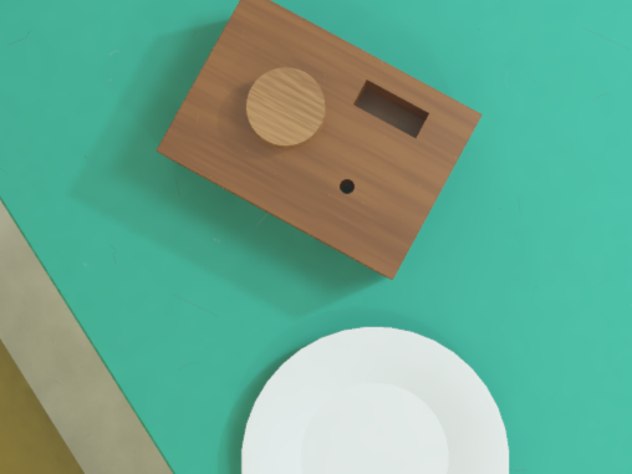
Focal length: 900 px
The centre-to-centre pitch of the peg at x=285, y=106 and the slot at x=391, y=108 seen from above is 0.06 m.
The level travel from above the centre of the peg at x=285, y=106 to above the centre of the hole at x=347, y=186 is 0.06 m.
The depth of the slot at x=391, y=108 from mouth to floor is 0.03 m.
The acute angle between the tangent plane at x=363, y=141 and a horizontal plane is 0 deg.
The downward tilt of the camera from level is 88 deg.
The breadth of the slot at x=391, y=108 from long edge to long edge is 0.02 m.
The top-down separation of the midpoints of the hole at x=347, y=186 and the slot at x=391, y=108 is 0.05 m.
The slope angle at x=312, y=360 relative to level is 15 deg.
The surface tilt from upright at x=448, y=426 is 66 deg.
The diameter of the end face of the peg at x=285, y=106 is 0.05 m.
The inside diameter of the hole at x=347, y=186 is 0.01 m.
